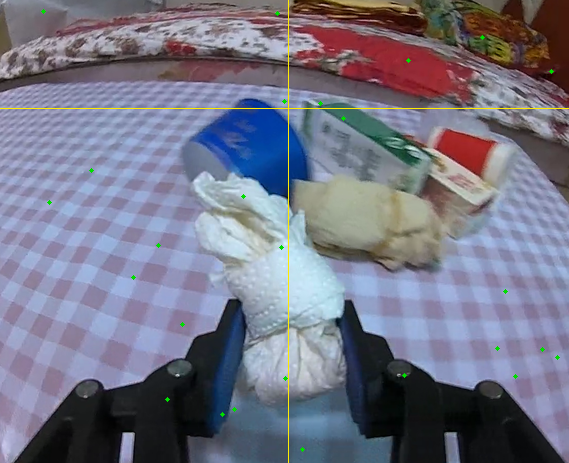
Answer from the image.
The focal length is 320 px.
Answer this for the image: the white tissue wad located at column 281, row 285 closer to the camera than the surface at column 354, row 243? Yes.
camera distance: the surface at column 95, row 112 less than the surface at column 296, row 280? No.
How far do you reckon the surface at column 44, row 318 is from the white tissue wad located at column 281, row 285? 15 cm.
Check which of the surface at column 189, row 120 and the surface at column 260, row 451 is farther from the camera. The surface at column 189, row 120.
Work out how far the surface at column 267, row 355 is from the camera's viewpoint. 10 cm.
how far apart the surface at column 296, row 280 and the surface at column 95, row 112 41 cm.
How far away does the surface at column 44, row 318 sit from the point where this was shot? 14 cm.
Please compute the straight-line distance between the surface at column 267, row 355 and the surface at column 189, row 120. 32 cm.
